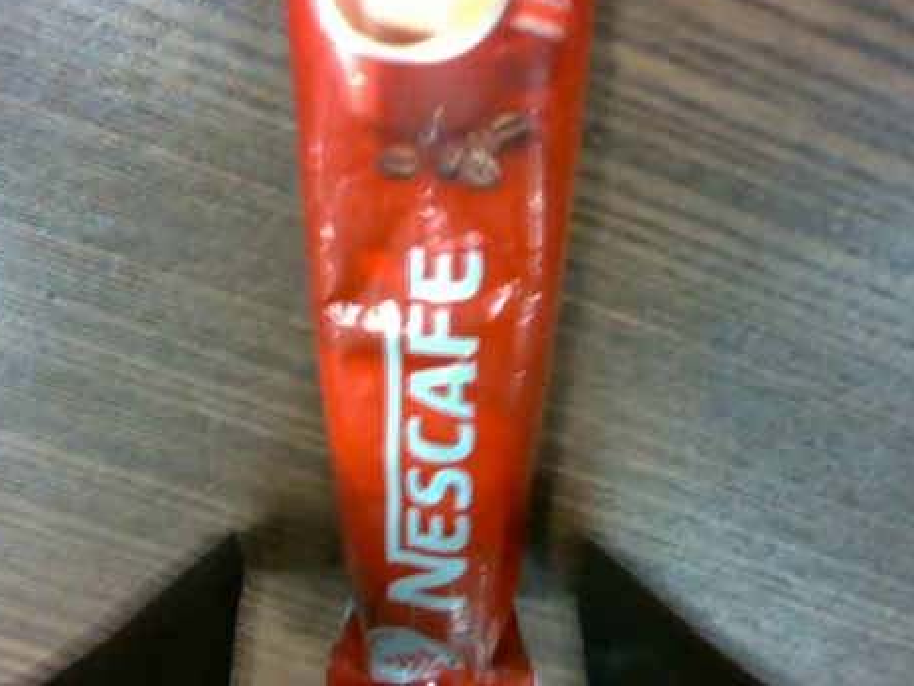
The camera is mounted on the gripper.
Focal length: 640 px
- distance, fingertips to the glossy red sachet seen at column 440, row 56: 7.1 cm
